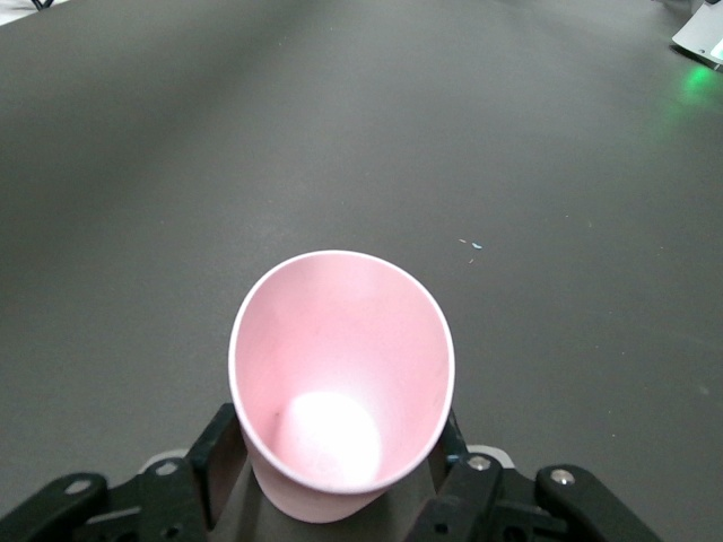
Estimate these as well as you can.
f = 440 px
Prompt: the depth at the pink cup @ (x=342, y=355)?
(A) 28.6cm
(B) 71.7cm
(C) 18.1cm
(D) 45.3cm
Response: C

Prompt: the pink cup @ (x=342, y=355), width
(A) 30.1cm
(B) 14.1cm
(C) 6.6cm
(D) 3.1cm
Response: C

